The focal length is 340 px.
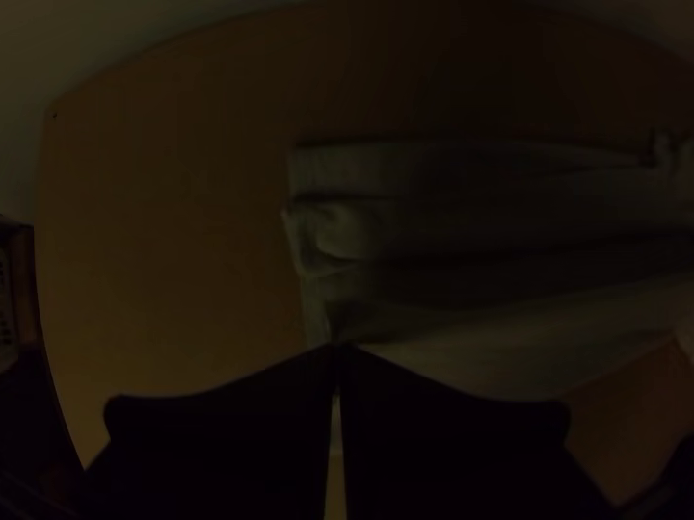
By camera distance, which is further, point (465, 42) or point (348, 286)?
point (465, 42)

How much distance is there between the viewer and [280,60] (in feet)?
0.875

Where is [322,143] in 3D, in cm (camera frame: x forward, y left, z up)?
(25.7, 1.9, 9.4)

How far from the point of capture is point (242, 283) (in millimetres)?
245

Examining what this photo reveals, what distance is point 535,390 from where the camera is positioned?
8.32 inches

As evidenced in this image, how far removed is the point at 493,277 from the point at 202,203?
0.750ft

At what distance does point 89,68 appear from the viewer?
0.251m

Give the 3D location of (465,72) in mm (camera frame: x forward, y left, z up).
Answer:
(270, -115, 181)

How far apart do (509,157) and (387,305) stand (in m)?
0.163

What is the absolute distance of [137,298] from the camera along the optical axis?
240 millimetres

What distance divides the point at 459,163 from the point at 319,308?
15.5 cm

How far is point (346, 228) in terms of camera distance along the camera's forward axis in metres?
0.217

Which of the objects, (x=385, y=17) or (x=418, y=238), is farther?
(x=385, y=17)

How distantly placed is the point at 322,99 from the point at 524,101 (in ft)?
0.650

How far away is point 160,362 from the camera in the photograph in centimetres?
23.6

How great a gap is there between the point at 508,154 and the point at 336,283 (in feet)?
0.587

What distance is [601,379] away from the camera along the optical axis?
0.241 metres

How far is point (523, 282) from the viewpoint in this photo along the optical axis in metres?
0.215

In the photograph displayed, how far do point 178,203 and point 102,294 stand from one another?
111 millimetres

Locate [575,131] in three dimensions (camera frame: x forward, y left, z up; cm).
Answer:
(26.7, -23.9, 13.4)
